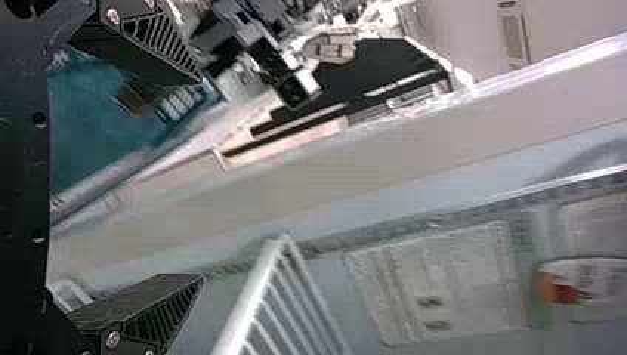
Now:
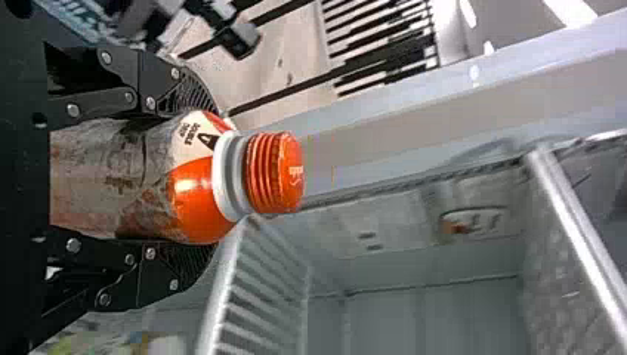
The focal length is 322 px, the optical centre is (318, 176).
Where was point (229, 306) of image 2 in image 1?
[248, 347]
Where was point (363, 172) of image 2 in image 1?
[435, 187]
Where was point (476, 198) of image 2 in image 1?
[587, 240]
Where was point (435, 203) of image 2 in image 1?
[528, 245]
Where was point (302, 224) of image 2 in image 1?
[348, 274]
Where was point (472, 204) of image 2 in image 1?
[581, 251]
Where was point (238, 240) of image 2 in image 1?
[271, 264]
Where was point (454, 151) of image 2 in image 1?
[555, 156]
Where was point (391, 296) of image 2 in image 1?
out of view
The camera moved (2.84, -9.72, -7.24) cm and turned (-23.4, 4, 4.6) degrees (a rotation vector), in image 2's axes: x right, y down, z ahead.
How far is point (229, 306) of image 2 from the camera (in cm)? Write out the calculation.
Same point in image 1: (248, 347)
Lens distortion: small
Without the rotation = (248, 347) rotated by (23.4, -4, -4.6) degrees = (241, 208)
Parallax in y = 208 - 306 = -98 px
Pixels from centre = 208 - 176 = 32 px
Depth = (focal length * move down - pixels from centre * move ahead) / parallax = (322 * (-9.72) - 32 * (-7.24)) / (-98) = (-3129.84 - (-231.68)) / (-98) = -2898.16 / (-98) = 29.6 cm
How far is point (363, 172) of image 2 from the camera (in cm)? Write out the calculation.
Same point in image 1: (435, 187)
Lens distortion: small
Without the rotation = (435, 187) rotated by (23.4, -4, -4.6) degrees = (413, 42)
Parallax in y = 42 - 172 = -130 px
Pixels from centre = 42 - 176 = -134 px
Depth = (focal length * move down - pixels from centre * move ahead) / parallax = (322 * (-9.72) - (-134) * (-7.24)) / (-130) = (-3129.84 - 970.16) / (-130) = -4100 / (-130) = 31.5 cm
